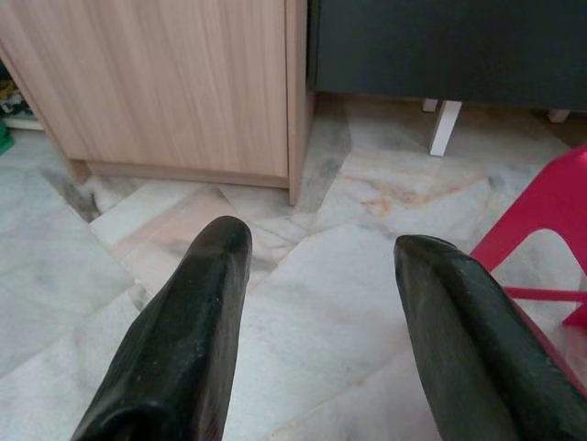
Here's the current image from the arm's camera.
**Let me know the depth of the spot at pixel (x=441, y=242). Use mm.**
91

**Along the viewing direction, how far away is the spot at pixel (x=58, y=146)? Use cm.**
87.3

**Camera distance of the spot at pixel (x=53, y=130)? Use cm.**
84.0

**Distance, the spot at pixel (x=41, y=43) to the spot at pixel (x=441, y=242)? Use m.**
0.853

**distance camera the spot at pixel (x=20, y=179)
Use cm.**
96.7

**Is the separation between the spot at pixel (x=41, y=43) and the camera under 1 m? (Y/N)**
Y

